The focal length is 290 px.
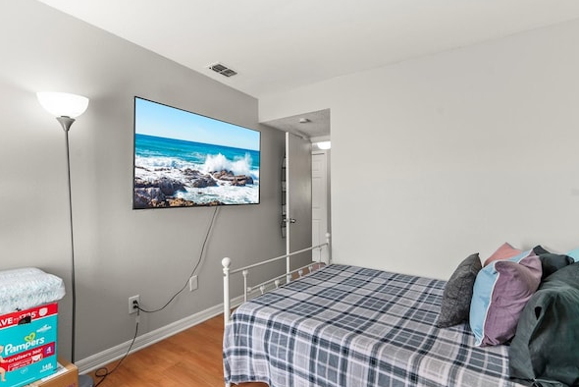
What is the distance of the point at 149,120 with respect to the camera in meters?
2.25

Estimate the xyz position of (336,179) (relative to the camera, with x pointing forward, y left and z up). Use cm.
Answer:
(295, -48, 15)

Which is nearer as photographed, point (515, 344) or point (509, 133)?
point (515, 344)

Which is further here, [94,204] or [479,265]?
[94,204]

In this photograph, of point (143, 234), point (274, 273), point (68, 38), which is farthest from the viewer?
point (274, 273)

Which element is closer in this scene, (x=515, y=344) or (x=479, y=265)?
(x=515, y=344)

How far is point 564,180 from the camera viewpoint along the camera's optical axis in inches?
76.8

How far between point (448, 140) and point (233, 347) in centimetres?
222

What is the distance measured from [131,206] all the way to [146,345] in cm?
114

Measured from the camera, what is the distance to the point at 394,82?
2.59m

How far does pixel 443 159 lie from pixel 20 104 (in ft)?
9.71

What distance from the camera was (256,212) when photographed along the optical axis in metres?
3.48

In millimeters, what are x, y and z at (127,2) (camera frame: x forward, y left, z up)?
(1794, 1000, 1177)

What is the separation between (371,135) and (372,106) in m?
0.27

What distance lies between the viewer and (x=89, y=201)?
2058 millimetres

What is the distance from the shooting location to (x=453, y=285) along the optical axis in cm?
157

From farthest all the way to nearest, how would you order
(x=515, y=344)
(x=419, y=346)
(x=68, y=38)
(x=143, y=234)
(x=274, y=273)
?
(x=274, y=273), (x=143, y=234), (x=68, y=38), (x=419, y=346), (x=515, y=344)

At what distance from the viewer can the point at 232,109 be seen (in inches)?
124

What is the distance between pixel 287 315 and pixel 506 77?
7.53 ft

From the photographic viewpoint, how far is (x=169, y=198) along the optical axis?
7.78 feet

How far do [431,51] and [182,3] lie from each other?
6.29 feet

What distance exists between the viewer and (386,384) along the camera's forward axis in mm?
1286

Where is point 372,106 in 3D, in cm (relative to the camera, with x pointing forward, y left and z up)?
(272, -78, 82)
